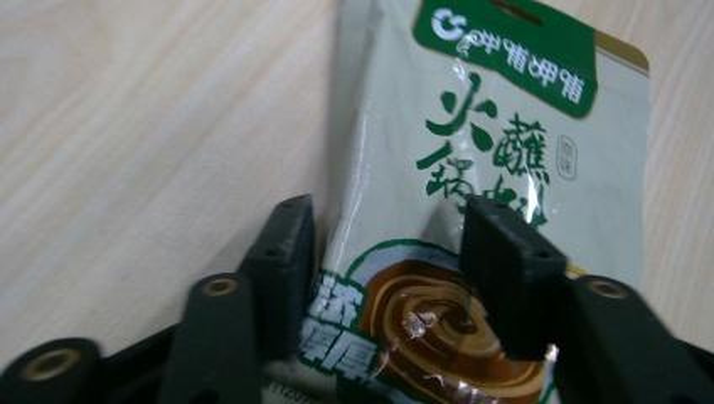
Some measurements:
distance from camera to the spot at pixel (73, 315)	9.5 cm
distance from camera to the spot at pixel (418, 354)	8.7 cm
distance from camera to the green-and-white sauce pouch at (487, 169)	10.9 cm
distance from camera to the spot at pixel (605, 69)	14.3 cm
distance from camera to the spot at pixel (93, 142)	11.0 cm
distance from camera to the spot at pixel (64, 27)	12.0 cm
